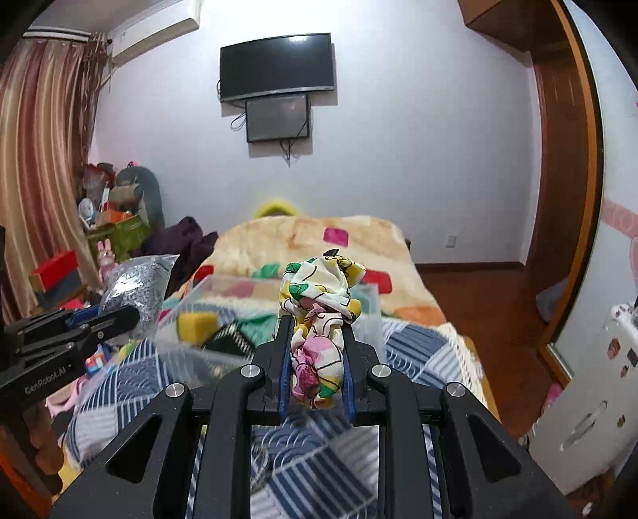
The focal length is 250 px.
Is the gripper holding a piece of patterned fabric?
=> Yes, it is.
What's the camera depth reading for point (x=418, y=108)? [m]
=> 1.26 meters.
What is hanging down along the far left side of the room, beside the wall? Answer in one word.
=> Curtain
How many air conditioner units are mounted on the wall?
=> There is one air conditioner unit on the wall.
